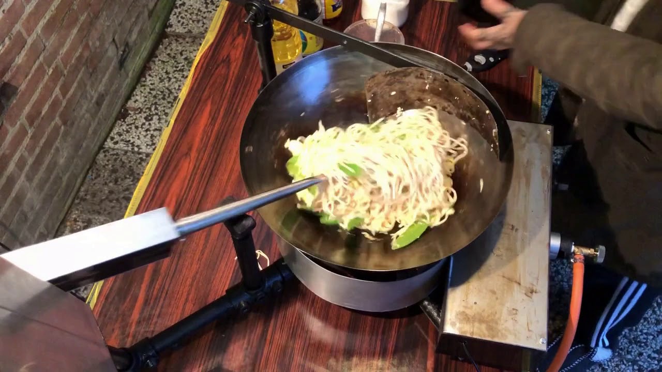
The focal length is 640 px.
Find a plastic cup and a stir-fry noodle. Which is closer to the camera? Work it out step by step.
Plastic cup: pixel (370, 30), depth ≈ 120.9 cm
Stir-fry noodle: pixel (380, 173), depth ≈ 94.8 cm
Comparison: 94.8 < 120.9
Answer: stir-fry noodle
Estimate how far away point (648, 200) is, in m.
1.02
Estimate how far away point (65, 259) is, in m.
0.56
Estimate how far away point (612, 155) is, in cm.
104.2
